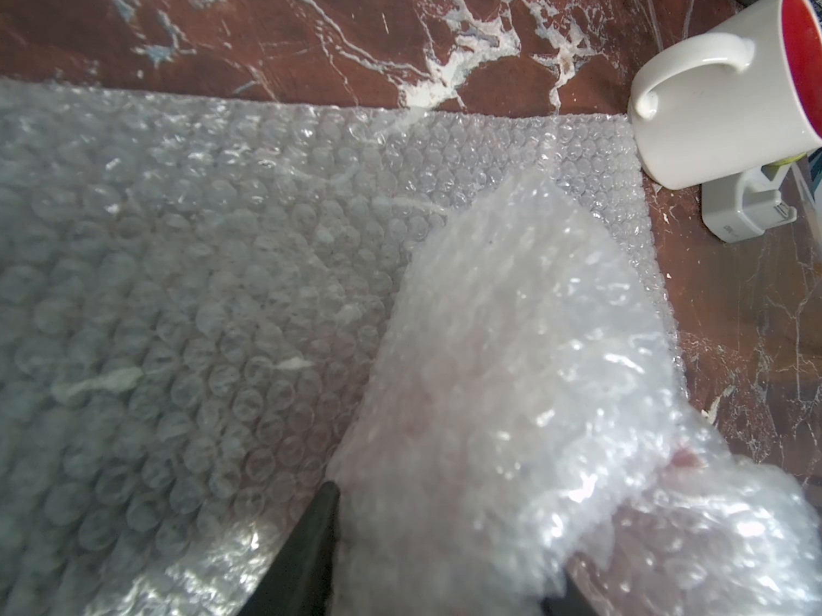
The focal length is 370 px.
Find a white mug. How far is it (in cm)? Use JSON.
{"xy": [730, 107], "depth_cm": 20.4}
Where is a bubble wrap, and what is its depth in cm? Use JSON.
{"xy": [150, 257], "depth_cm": 11.3}
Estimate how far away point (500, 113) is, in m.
0.195
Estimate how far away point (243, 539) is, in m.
0.118
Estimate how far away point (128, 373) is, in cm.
10.8
